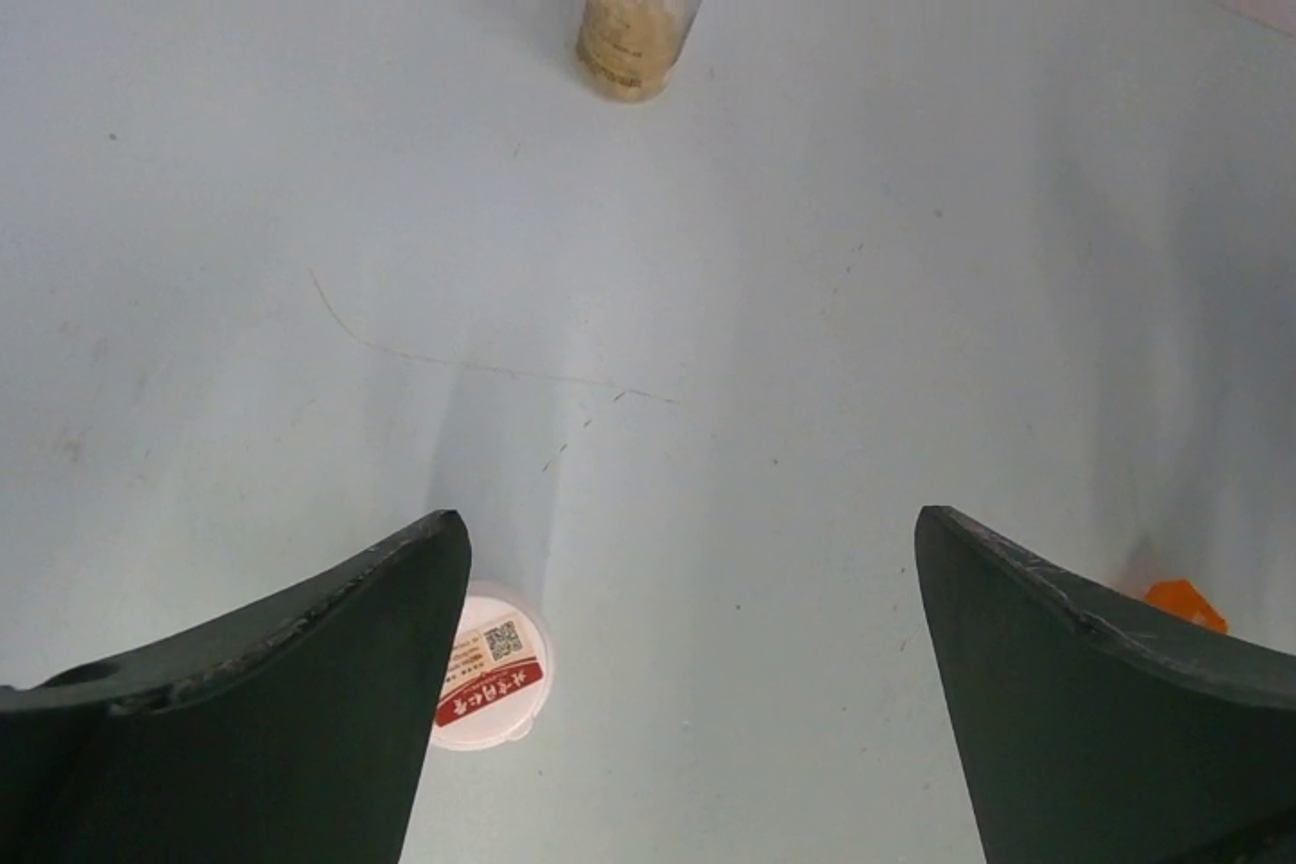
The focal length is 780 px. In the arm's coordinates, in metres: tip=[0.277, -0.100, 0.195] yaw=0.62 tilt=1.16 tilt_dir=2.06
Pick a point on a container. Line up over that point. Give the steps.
Container: pixel (632, 36)
Where the gripper would land: (562, 596)
Offset right in the picture ~ 0.014 m
Offset up in the picture ~ 0.244 m
Picture right, in the arm's axes = (cos(yaw), sin(yaw)) = (cos(0.62), sin(0.62)) = (0.814, 0.581)
Picture up, in the arm's axes = (-sin(yaw), cos(yaw)) = (-0.581, 0.814)
Move = offset right * picture right + offset up * picture up = 0.014 * (0.814, 0.581) + 0.244 * (-0.581, 0.814) = (-0.130, 0.207) m
Target = tip + move = (0.277, -0.100) + (-0.130, 0.207) = (0.147, 0.107) m
Distance to move = sqrt((-0.130)**2 + 0.207**2) = 0.244 m
Lined up already (within 0.02 m)? 0.244 >= 0.02, so no
